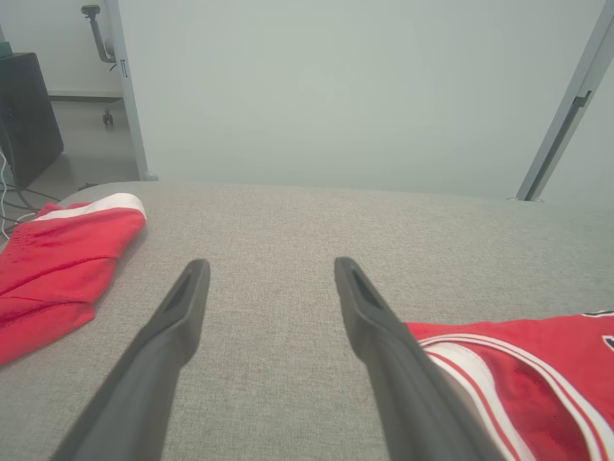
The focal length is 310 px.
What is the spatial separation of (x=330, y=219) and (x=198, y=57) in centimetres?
52.0

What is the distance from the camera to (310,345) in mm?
242

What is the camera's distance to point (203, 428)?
0.612ft

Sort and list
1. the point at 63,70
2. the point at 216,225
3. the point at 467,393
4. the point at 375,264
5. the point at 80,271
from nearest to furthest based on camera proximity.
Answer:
the point at 467,393, the point at 80,271, the point at 375,264, the point at 216,225, the point at 63,70

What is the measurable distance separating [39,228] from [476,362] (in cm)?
37.6

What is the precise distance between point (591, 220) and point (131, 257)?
626mm

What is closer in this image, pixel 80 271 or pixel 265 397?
pixel 265 397

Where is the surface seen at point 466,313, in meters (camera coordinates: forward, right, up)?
(0.283, 0.138, -0.073)

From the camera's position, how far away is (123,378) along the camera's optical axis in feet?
0.188

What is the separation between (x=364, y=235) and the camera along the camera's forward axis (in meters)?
0.376

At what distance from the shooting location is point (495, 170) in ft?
2.694

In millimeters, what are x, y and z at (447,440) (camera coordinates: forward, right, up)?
(53, 24, -36)

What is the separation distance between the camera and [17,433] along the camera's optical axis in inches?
6.69

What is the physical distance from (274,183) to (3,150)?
1.108m

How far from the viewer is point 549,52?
2.236 ft

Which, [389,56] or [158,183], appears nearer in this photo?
[158,183]

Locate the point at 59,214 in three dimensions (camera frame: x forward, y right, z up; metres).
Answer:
(0.296, -0.252, 0.017)

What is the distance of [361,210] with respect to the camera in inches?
17.19

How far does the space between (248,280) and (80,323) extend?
0.143m

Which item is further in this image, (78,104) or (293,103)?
(78,104)

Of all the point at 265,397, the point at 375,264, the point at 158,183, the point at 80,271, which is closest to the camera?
the point at 265,397

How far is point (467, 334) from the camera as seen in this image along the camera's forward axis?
22.0cm

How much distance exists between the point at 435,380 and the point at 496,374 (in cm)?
16.2
